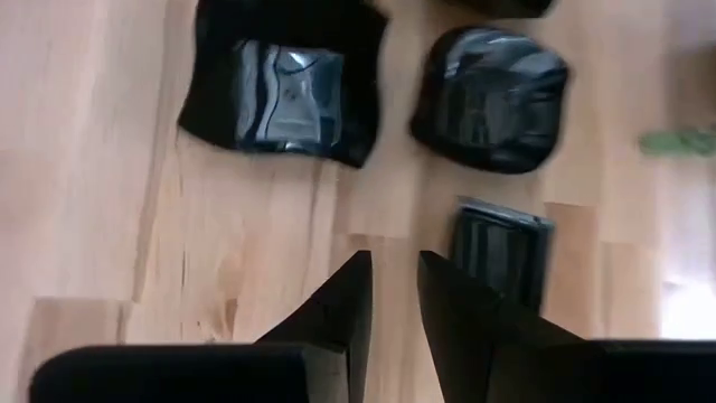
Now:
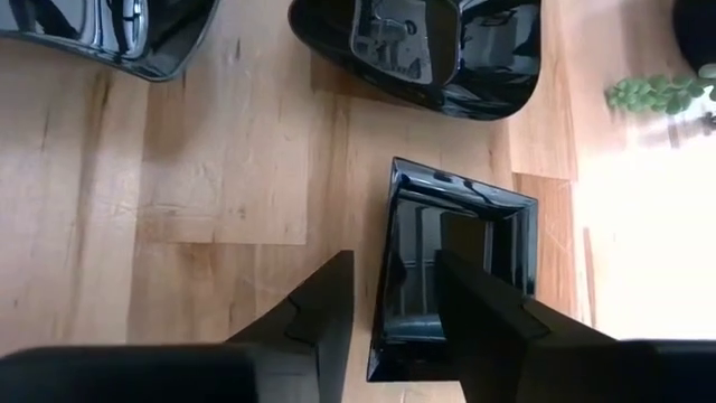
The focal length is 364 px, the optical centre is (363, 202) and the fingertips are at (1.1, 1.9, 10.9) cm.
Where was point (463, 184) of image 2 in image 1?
[500, 211]
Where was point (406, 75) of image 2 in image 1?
[474, 144]
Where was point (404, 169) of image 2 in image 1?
[463, 203]
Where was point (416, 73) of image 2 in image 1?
[480, 142]
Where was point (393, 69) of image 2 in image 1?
[466, 142]
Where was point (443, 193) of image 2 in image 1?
[487, 216]
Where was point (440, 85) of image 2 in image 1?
[492, 150]
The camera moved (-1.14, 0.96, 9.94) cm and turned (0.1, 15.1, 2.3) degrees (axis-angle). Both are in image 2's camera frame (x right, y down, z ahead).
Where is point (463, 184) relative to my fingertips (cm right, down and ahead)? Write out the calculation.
Match in image 1: (500, 211)
Lens distortion: small
Without the rotation = (500, 211) rotated by (-0.1, -15.1, -2.3) degrees = (398, 208)
Parallax in x = 398 - 463 = -65 px
Pixels from centre = 398 - 363 = 35 px
Depth = (focal length · move right - pixels from centre · move ahead) / parallax = (364 · (-1.14) - 35 · 9.94) / (-65) = (-414.96 - 347.9) / (-65) = -762.86 / (-65) = 11.7 cm
Right of the camera = (x - centre x) · depth / focal length = (463 - 363) · 11.7 / 364 = 3.2 cm
Down from the camera = (y - centre y) · depth / focal length = (184 - 202) · 11.7 / 364 = -0.6 cm
From the fingertips = (right, down, depth) - fingertips = (3.2, -0.6, 11.7) - (1.1, 1.9, 10.9) = (2.1, -2.5, 0.8) cm
Between the fingers? no
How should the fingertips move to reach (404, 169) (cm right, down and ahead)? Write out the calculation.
Match in image 1: (463, 203)
Lens distortion: small
Without the rotation = (463, 203) rotated by (-0.1, -15.1, -2.3) degrees = (365, 202)
Parallax in x = 365 - 404 = -39 px
Pixels from centre = 365 - 363 = 2 px
Depth = (focal length · move right - pixels from centre · move ahead) / parallax = (364 · (-1.14) - 2 · 9.94) / (-39) = (-414.96 - 19.88) / (-39) = -434.84 / (-39) = 11.1 cm
Right of the camera = (x - centre x) · depth / focal length = (404 - 363) · 11.1 / 364 = 1.3 cm
Down from the camera = (y - centre y) · depth / focal length = (169 - 202) · 11.1 / 364 = -1.0 cm
From the fingertips = (right, down, depth) - fingertips = (1.3, -1.0, 11.1) - (1.1, 1.9, 10.9) = (0.2, -2.9, 0.2) cm
Between the fingers? no
